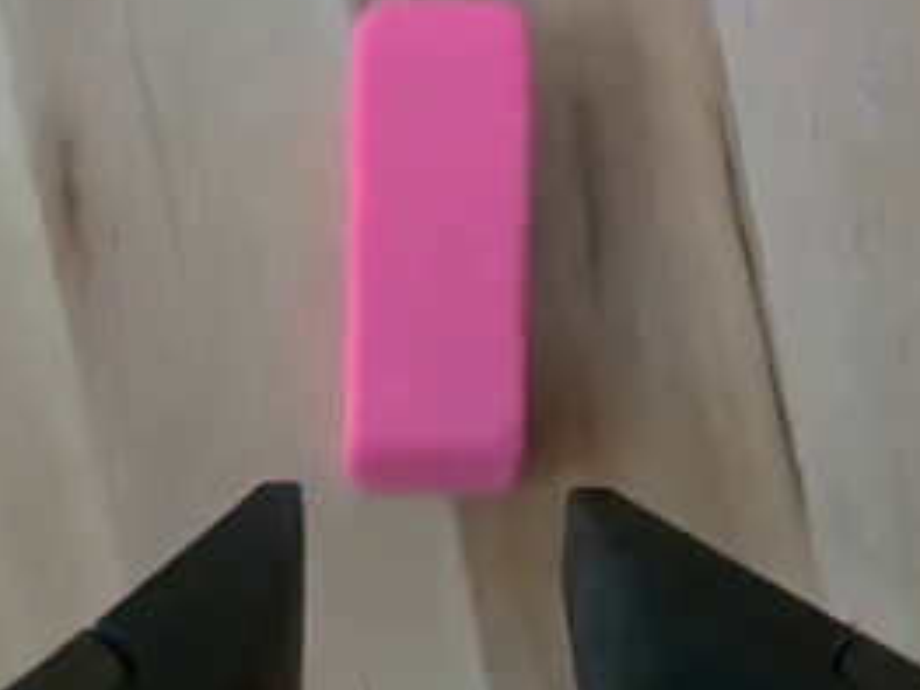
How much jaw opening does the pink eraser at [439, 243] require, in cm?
I'd put it at 2.1 centimeters.
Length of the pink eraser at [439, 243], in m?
About 0.057 meters, I think.
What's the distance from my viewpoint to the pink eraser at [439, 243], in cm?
The camera is 13.1 centimeters from the pink eraser at [439, 243].
